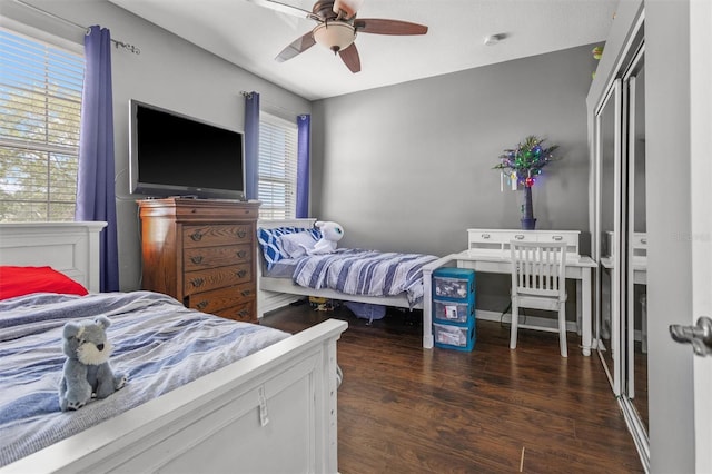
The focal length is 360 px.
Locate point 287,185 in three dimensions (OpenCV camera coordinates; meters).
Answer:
(-0.87, -0.66, 4.60)

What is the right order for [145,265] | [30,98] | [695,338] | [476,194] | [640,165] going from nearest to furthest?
[695,338] < [640,165] < [30,98] < [145,265] < [476,194]

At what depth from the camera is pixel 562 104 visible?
345 centimetres

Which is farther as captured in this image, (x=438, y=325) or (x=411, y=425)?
(x=438, y=325)

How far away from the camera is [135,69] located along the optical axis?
2.82 metres

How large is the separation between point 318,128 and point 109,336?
13.4 feet

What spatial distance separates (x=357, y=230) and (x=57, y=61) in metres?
3.15

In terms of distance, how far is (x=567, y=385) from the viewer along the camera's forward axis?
2.24 m

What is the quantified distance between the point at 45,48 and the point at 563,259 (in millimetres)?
3798

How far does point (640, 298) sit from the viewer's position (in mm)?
1663

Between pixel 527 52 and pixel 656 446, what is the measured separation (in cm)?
346

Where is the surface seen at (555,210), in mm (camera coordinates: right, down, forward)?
(1919, -251, 3488)

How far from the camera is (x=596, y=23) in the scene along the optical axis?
2947 millimetres

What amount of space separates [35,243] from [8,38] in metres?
1.29

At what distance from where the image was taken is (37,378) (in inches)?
34.1

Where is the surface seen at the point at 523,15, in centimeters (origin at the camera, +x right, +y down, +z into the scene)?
(130, -173, 282)

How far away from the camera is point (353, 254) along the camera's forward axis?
3.91m

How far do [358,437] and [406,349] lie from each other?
1.21m

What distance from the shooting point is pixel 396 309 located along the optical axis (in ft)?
12.9

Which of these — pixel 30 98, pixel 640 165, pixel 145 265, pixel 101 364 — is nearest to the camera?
pixel 101 364

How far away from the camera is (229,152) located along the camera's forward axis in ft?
10.8

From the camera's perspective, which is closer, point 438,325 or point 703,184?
point 703,184

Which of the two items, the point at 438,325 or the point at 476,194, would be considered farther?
the point at 476,194
